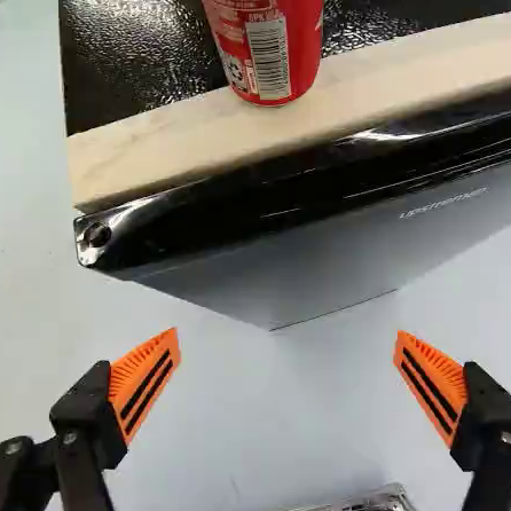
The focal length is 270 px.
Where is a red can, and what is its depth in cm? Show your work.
Pixel: (268, 42)
Endpoints: (217, 48), (321, 48)
Span in pixels = 321 - 217 = 104 px
Physical span ≈ 5.5 cm
Distance from the camera = focal length · physical span / span in pixels = 270 · 5.5 / 104 = 14.3 cm
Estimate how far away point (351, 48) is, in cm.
17.5
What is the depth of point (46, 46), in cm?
130.6
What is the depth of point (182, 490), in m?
0.804
